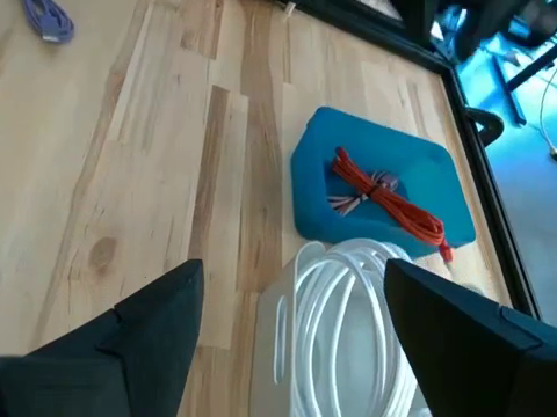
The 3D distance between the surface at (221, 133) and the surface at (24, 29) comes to 20.6 cm.
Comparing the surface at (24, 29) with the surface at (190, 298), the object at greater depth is the surface at (24, 29).
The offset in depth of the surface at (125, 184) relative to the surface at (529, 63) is -281.0 cm.
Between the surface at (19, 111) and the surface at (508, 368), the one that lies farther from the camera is the surface at (19, 111).
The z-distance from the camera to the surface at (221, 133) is 39.0 cm.
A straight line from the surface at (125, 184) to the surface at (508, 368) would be 30.7 cm long.
